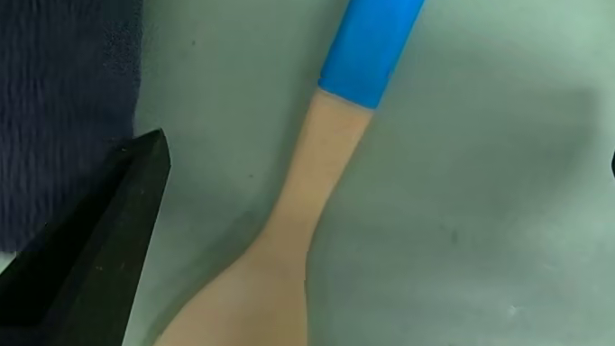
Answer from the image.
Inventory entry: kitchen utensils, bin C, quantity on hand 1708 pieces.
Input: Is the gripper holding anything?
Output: No, it doesn't appear to be.
Input: Depth of the blue-handled spoon at (316, 180) from the viewer in m? Roughly is fine. Answer in JSON.
Output: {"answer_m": 0.14}
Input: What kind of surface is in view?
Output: A plain, pale greenish-grey surface.
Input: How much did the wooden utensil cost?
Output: Can't tell from the photo.
Input: distance camera pixel (211, 277)
I need it in m. Roughly is fine. Answer in JSON.
Output: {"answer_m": 0.15}
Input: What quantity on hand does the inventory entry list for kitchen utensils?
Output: The entry lists 1708 pieces on hand.
Input: Estimate the camera's range to pixel (280, 207). I need it in m. Roughly is fine. Answer in JSON.
Output: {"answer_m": 0.15}
